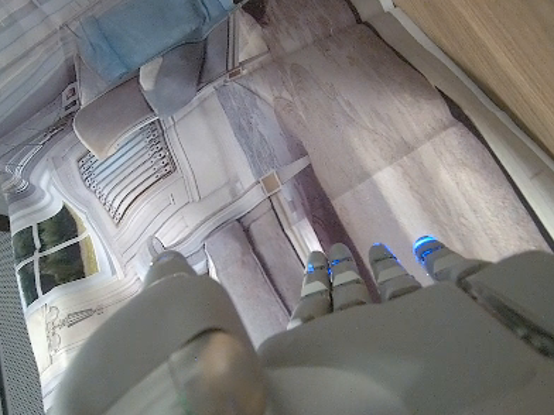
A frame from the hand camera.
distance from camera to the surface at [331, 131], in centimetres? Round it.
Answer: 41 centimetres.
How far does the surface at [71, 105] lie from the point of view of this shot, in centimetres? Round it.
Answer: 70 centimetres.
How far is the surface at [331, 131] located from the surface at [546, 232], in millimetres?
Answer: 244 millimetres.
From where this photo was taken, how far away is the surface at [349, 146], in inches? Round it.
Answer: 16 inches.
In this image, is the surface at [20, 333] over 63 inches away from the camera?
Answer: No.
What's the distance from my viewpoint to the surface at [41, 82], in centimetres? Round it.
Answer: 76 centimetres.
